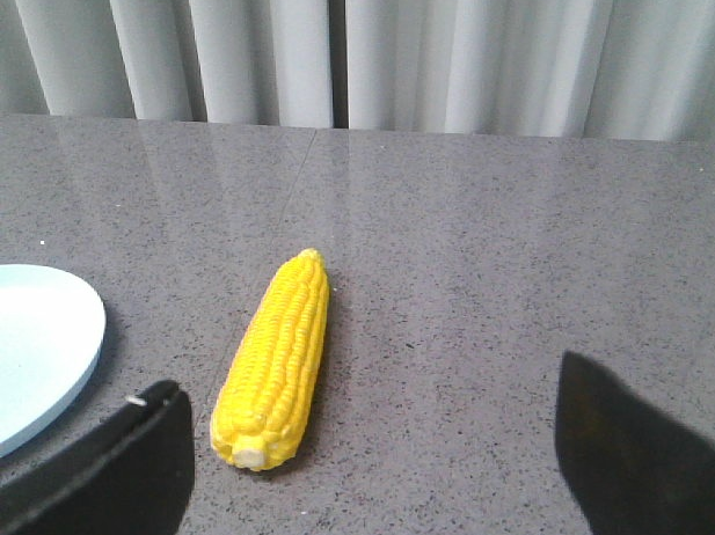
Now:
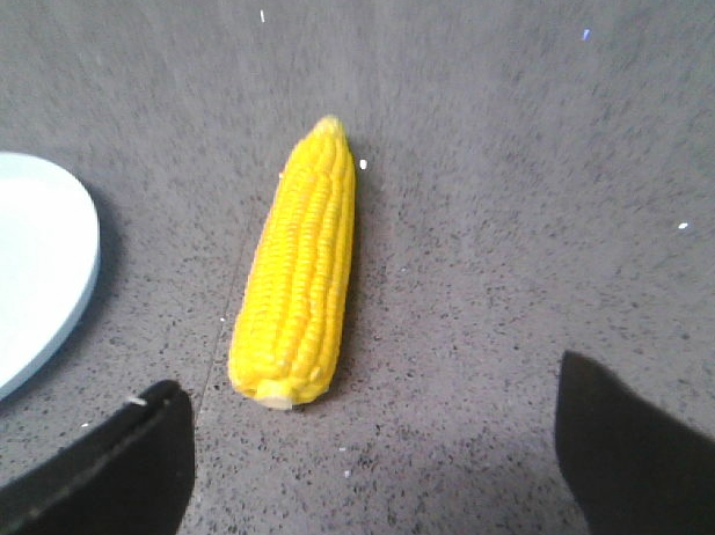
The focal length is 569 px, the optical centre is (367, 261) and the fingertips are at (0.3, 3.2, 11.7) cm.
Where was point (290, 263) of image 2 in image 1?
[271, 343]
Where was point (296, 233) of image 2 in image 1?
[278, 322]
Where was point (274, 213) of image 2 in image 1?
[260, 310]
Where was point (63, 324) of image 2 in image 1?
[58, 401]
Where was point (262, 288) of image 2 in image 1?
[246, 362]
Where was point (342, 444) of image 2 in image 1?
[303, 508]
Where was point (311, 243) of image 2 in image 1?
[290, 330]
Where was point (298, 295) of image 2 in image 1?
[277, 366]
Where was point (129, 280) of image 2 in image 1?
[123, 371]
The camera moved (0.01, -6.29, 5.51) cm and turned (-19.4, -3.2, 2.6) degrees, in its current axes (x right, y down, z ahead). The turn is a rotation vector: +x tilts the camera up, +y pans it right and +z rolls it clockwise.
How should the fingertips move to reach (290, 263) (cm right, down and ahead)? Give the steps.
Match in image 1: (271, 343)
Lens distortion: small
Without the rotation = (271, 343) rotated by (19.4, 3.2, -2.6) degrees = (302, 152)
Disparity in y = 152 - 263 = -111 px
Pixels from centre = 152 - 261 = -109 px
Depth = (focal length * move down - pixels from centre * move ahead) / disparity = (569 * (-6.29) - (-109) * 5.51) / (-111) = (-3579.01 - (-600.59)) / (-111) = -2978.42 / (-111) = 26.8 cm
Right of the camera = (x - centre x) * depth / focal length = (290 - 367) * 26.8 / 569 = -3.6 cm
Down from the camera = (y - centre y) * depth / focal length = (263 - 261) * 26.8 / 569 = 0.1 cm
From the fingertips = (right, down, depth) - fingertips = (-3.6, 0.1, 26.8) - (0.3, 3.2, 11.7) = (-3.9, -3.1, 15.1) cm
Would the fingertips close on that exact spot? no
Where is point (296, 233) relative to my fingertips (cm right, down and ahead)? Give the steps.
Match in image 1: (278, 322)
Lens distortion: small
Without the rotation = (278, 322) rotated by (19.4, 3.2, -2.6) degrees = (308, 130)
Disparity in y = 130 - 233 = -103 px
Pixels from centre = 130 - 261 = -131 px
Depth = (focal length * move down - pixels from centre * move ahead) / disparity = (569 * (-6.29) - (-131) * 5.51) / (-103) = (-3579.01 - (-721.81)) / (-103) = -2857.2 / (-103) = 27.7 cm
Right of the camera = (x - centre x) * depth / focal length = (296 - 367) * 27.7 / 569 = -3.5 cm
Down from the camera = (y - centre y) * depth / focal length = (233 - 261) * 27.7 / 569 = -1.4 cm
From the fingertips = (right, down, depth) - fingertips = (-3.5, -1.4, 27.7) - (0.3, 3.2, 11.7) = (-3.8, -4.6, 16.0) cm
Would the fingertips close on that exact spot? no
